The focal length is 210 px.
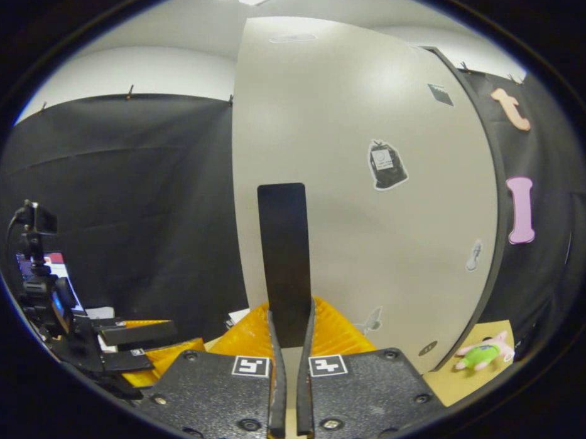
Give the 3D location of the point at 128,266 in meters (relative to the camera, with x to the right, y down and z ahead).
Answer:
(-0.838, 0.269, 0.739)

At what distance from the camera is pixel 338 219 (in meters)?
0.136

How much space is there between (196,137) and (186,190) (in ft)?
0.948

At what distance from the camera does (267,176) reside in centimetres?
13.7

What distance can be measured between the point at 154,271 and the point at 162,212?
33.1 cm

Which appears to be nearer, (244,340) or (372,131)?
(244,340)

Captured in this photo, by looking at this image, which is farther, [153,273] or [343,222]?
[153,273]

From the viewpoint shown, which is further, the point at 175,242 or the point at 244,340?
the point at 175,242

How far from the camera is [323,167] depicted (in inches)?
5.38

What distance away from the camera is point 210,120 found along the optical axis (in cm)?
80.2

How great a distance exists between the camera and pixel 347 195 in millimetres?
135

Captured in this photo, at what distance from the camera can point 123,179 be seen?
591 millimetres

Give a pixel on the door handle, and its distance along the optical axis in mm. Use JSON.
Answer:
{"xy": [282, 256], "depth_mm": 113}

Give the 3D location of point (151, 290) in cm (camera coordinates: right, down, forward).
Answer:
(-70.4, 39.6, 76.0)

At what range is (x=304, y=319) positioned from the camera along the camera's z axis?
4.49 inches

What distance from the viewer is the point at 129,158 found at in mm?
587

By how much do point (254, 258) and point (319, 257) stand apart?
4.5cm

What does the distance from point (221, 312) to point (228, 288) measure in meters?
0.159
